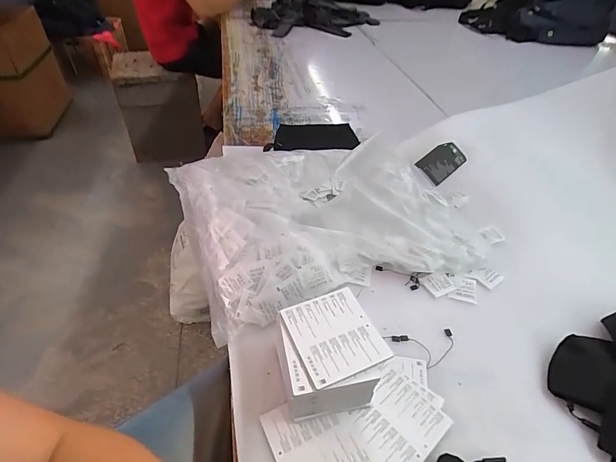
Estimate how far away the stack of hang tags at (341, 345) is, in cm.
41.5
